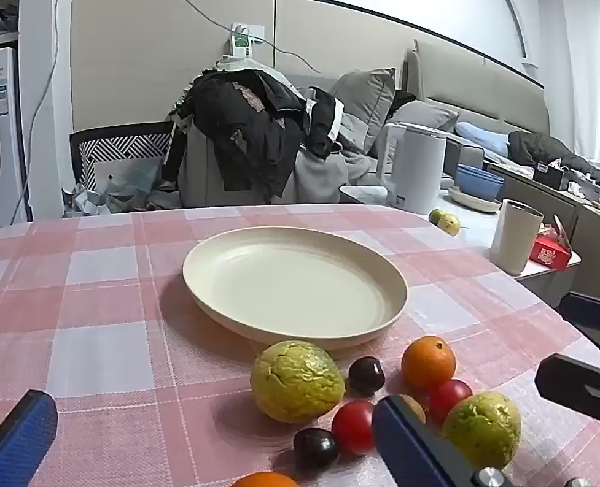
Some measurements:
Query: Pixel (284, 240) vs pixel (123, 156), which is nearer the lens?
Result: pixel (284, 240)
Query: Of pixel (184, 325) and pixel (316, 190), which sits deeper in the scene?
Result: pixel (316, 190)
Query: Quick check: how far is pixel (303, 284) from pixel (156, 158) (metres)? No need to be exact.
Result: 1.63
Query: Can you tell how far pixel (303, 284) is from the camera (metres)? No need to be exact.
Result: 0.35
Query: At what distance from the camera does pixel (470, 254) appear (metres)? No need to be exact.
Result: 0.50
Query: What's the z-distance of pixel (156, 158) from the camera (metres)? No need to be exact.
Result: 1.75
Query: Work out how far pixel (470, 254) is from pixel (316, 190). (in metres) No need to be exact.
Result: 0.86
